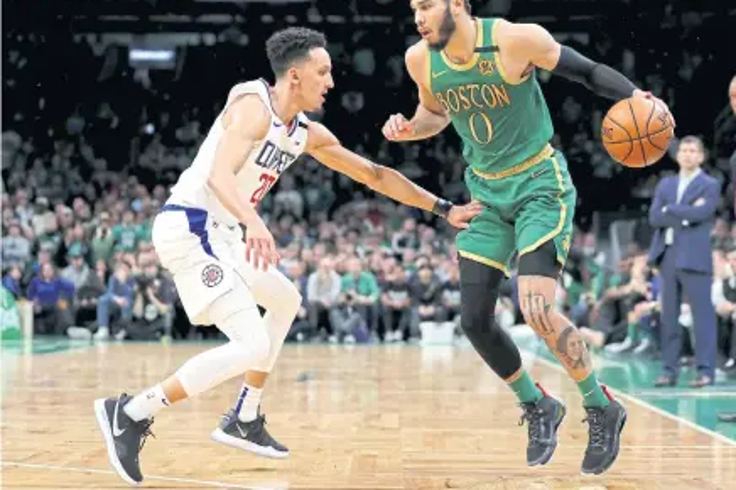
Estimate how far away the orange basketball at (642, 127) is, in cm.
453.5
